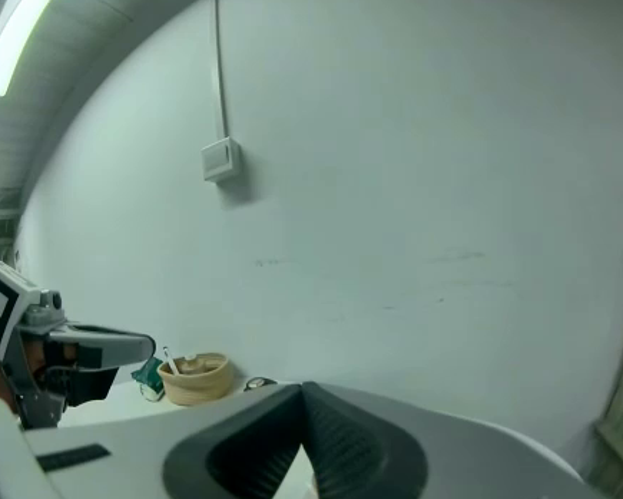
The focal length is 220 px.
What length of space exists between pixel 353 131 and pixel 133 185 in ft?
2.374

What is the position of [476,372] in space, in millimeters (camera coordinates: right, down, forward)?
(396, 274, 397)

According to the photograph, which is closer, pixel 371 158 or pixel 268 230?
pixel 371 158

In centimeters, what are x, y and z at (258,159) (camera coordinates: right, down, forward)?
(-12.4, -21.8, 49.9)

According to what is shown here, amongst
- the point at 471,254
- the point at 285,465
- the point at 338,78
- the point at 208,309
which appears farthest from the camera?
the point at 208,309

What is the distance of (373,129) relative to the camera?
43.9 cm

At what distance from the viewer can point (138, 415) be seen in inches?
14.17

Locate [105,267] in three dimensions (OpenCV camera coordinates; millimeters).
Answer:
(-856, 51, 677)

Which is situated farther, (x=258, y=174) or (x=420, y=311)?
(x=258, y=174)

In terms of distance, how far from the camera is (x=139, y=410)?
1.246ft

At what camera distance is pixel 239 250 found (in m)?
0.519

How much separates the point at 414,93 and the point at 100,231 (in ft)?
3.806

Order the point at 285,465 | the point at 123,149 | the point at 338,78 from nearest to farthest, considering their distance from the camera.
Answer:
the point at 285,465 → the point at 338,78 → the point at 123,149

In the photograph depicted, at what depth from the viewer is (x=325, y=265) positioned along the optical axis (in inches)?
18.65

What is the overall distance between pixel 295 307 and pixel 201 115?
597 millimetres

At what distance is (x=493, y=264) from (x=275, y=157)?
0.536 metres

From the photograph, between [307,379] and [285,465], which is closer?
[285,465]

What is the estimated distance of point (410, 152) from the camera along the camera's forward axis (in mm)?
424

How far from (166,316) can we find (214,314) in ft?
0.675

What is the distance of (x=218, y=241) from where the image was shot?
53.3 cm

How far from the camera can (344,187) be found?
1.504 feet

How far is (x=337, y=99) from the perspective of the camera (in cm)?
45.2

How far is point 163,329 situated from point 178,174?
502 millimetres
